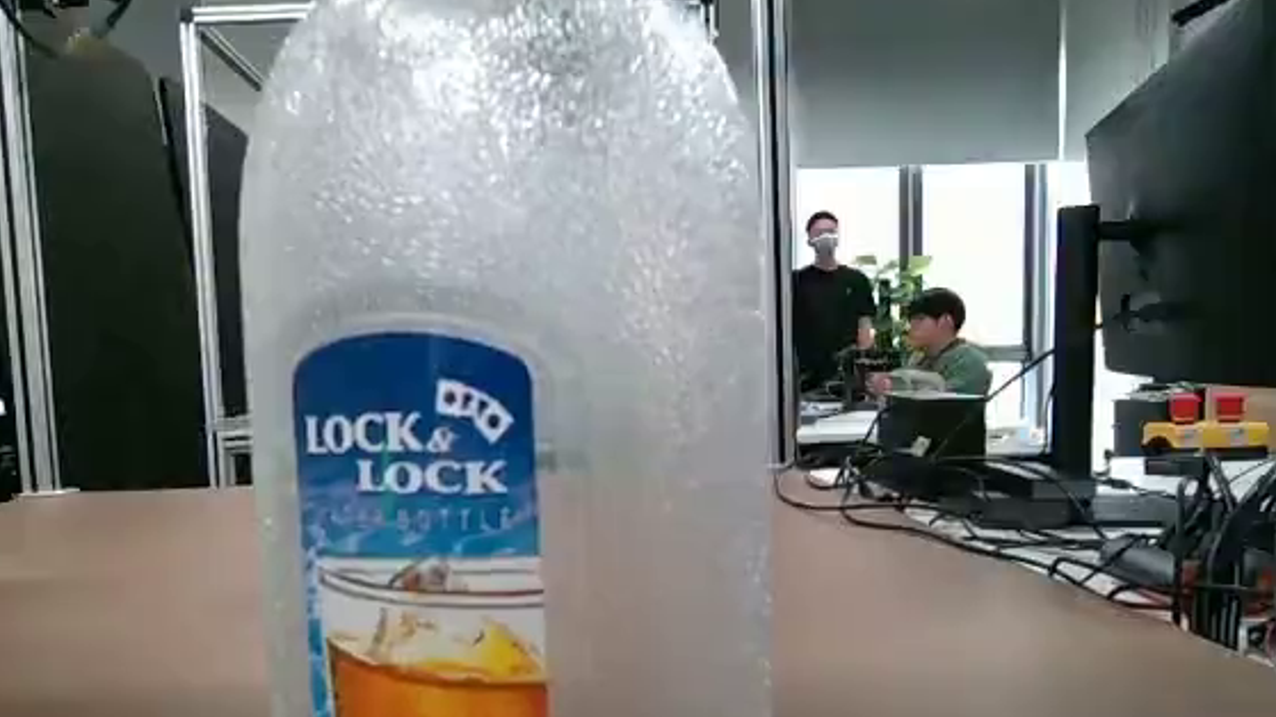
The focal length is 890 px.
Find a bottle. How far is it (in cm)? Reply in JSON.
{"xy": [505, 261], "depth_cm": 11.6}
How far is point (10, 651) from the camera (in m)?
0.544
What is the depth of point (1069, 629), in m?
0.539
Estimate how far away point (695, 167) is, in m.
0.130
